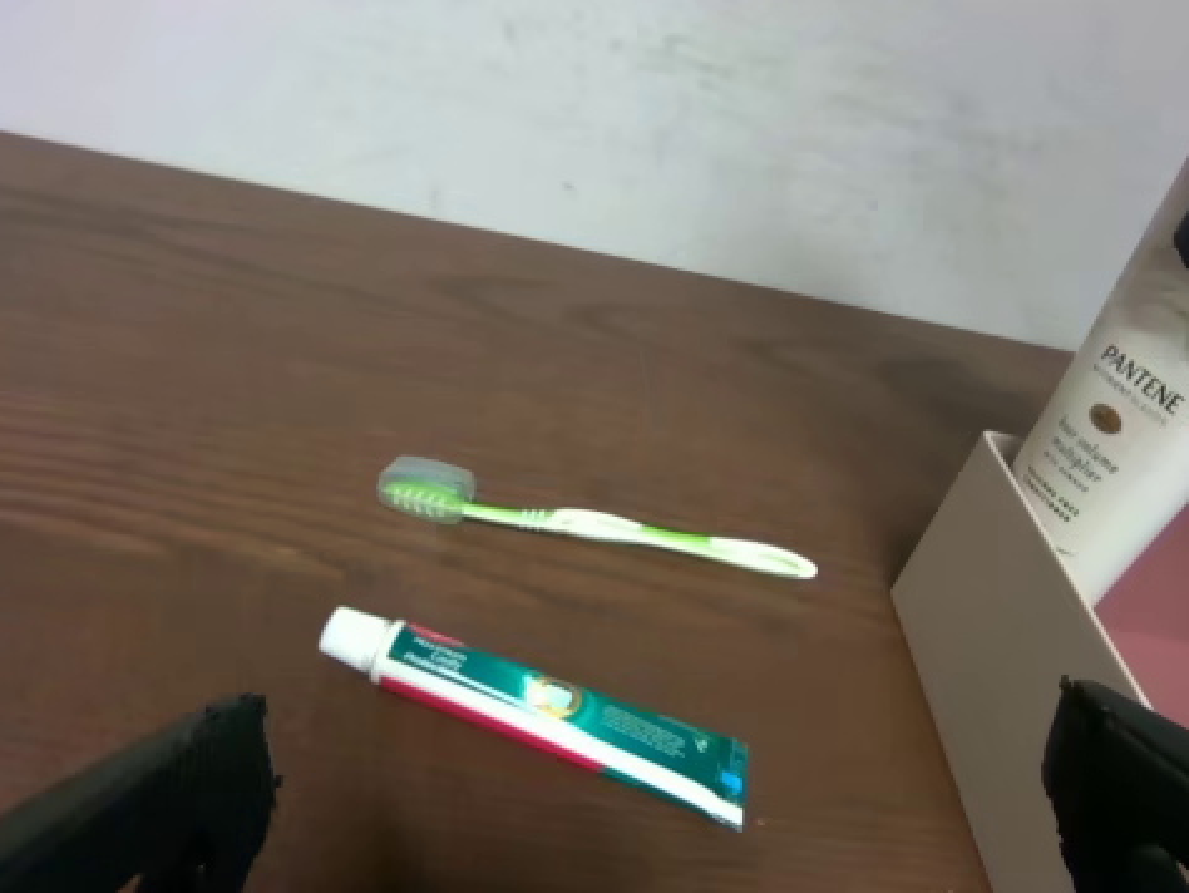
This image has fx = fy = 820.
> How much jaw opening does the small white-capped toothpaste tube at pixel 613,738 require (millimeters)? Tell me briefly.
The real width of the small white-capped toothpaste tube at pixel 613,738 is roughly 20 mm.
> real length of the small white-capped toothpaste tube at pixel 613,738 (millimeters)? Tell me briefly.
The longest measurement of the small white-capped toothpaste tube at pixel 613,738 is around 144 mm.
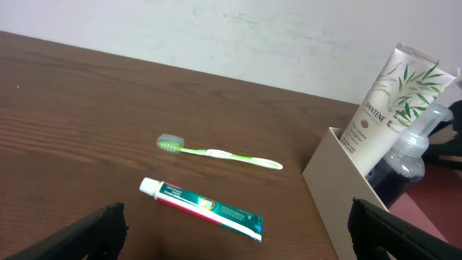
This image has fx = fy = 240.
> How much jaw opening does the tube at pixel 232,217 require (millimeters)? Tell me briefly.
The real width of the tube at pixel 232,217 is roughly 20 mm.
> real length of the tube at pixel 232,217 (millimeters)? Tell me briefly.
The longest measurement of the tube at pixel 232,217 is around 144 mm.
